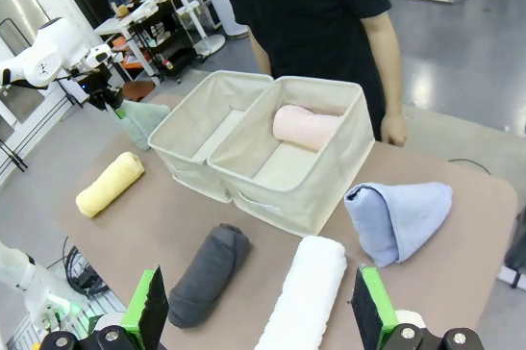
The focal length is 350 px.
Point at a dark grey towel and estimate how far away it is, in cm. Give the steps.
Pixel: (223, 252)
Edges: (175, 325), (239, 229)
Span in the image = sqrt((239 - 175)**2 + (325 - 229)**2) = 115 px
Physical span ~ 21.2 cm
Depth = focal length * physical span / span in the image = 350 * 21.2 / 115 = 64.5 cm
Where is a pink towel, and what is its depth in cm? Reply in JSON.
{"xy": [302, 127], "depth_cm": 73.2}
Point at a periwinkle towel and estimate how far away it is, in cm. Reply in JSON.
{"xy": [396, 218], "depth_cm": 47.0}
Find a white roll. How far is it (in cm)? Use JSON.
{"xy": [291, 338], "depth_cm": 46.9}
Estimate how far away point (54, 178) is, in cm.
300.8
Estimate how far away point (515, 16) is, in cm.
208.6
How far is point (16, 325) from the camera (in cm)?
202.8
